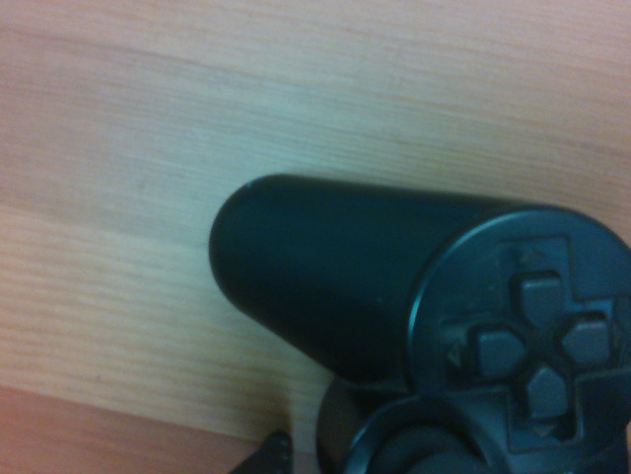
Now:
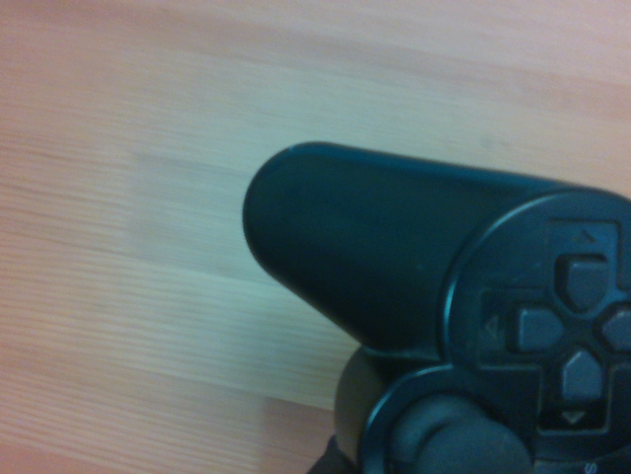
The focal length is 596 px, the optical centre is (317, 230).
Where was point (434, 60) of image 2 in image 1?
out of view
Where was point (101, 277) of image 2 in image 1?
out of view
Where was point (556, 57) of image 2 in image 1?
out of view
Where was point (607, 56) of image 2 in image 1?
out of view
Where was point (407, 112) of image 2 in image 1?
out of view
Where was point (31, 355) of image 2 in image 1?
out of view
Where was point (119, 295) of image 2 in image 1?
out of view
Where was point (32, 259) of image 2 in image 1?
out of view
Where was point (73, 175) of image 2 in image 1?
out of view
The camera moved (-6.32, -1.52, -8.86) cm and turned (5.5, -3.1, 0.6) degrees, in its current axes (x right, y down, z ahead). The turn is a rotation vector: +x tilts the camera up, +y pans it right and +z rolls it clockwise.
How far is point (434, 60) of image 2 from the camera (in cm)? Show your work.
Same point in image 1: out of view, so can't triangulate
Depth by eye ≈ 23.3 cm
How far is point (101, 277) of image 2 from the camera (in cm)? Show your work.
Same point in image 1: out of view, so can't triangulate
Depth by eye ≈ 24.5 cm
